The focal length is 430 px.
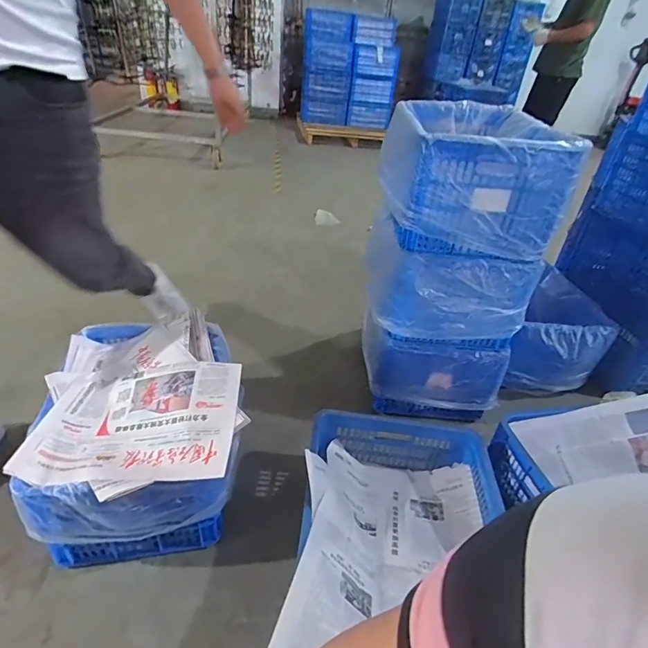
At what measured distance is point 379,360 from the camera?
1205 mm

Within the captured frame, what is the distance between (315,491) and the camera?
0.86 m

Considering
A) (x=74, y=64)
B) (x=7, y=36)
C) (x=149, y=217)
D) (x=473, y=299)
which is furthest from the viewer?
(x=149, y=217)

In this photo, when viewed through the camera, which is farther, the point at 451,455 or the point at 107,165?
the point at 107,165

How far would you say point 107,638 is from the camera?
0.77 m

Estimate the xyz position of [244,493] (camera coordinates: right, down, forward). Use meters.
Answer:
(-0.190, 0.406, 1.018)

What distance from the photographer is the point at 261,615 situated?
0.84 metres

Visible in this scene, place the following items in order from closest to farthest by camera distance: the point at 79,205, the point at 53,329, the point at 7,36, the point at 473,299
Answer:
the point at 7,36 < the point at 79,205 < the point at 473,299 < the point at 53,329

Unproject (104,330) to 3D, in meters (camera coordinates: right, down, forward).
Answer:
(-0.562, 0.017, 1.091)

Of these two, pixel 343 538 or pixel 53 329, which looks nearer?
pixel 343 538

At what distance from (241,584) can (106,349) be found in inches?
24.70

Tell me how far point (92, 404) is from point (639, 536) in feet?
3.22

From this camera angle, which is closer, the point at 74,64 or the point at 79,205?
the point at 74,64

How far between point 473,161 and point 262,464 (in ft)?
2.80

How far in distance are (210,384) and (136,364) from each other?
8.60 inches

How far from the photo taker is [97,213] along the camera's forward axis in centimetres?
92.5

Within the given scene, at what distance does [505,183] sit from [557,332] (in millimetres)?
619

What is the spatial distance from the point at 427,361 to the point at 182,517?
68.1cm

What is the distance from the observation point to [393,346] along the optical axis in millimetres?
1132

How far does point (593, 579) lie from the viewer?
0.558ft

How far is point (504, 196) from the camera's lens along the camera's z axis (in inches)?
36.33

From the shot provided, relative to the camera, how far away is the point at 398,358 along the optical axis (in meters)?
1.15

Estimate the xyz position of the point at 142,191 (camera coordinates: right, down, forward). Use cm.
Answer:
(-75.1, -55.0, 176.5)
